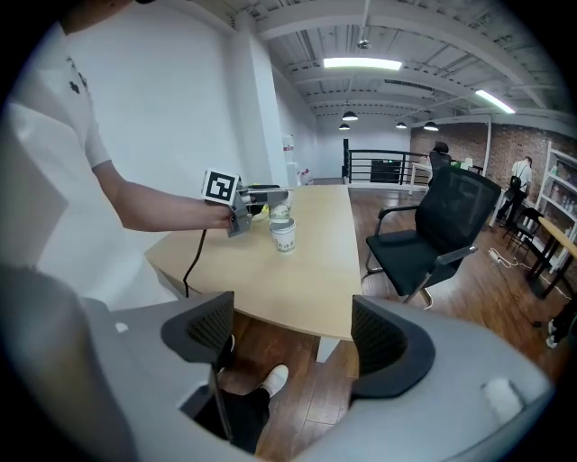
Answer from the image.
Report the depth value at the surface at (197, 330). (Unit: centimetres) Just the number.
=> 4.8
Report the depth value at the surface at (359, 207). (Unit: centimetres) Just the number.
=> 243.2
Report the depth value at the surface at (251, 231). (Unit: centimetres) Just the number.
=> 57.3
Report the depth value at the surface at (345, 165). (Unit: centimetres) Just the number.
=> 403.0
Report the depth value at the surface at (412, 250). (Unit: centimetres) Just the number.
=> 70.0
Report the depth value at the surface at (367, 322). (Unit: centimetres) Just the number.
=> 6.4
